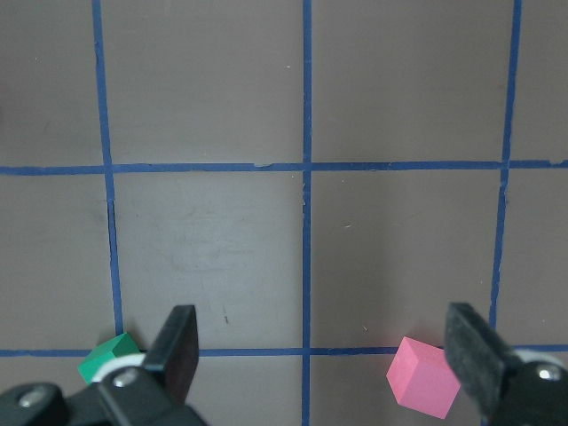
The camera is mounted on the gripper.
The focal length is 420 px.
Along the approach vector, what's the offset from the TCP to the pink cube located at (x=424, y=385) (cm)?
27.6 centimetres
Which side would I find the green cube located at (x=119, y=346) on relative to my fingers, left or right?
left
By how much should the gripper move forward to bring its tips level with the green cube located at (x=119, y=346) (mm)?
301 millimetres
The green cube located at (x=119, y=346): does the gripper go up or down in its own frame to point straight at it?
down
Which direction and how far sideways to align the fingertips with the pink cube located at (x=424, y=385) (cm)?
right by 13.4 centimetres
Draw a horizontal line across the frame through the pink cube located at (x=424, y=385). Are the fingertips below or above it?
above
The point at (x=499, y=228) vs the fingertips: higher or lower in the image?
higher
